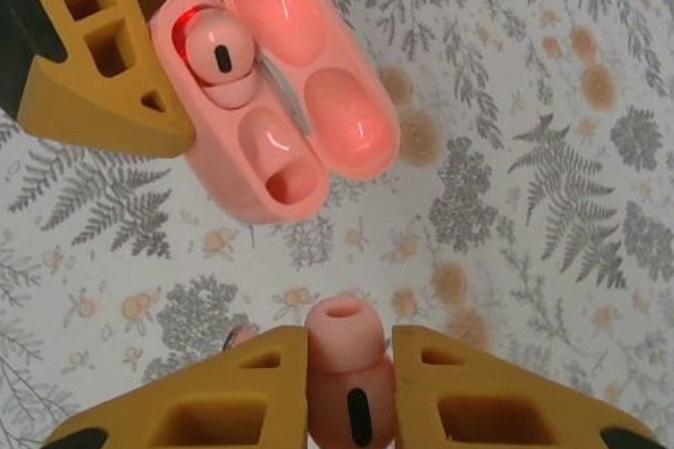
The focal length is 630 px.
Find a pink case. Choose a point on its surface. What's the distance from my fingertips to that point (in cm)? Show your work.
Where the fingertips would meet: at (351, 359), depth ≈ 9.4 cm
Pink case: at (267, 172), depth ≈ 15.0 cm
Forward = object depth - fingertip depth = 15.0 - 9.4 = 5.6 cm
Right of the fingertips ≈ -2.0 cm
Down from the fingertips ≈ -2.5 cm
Total distance = sqrt(forward^2 + right^2 + down^2) = sqrt(5.6^2 + (-2.0)^2 + (-2.5)^2) = 6.5 cm
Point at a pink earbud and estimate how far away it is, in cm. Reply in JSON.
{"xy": [351, 375], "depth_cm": 8.8}
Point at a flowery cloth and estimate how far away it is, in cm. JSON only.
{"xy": [552, 224], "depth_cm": 49.3}
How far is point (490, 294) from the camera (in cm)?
45.6
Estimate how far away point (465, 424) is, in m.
0.073
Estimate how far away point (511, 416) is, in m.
0.072
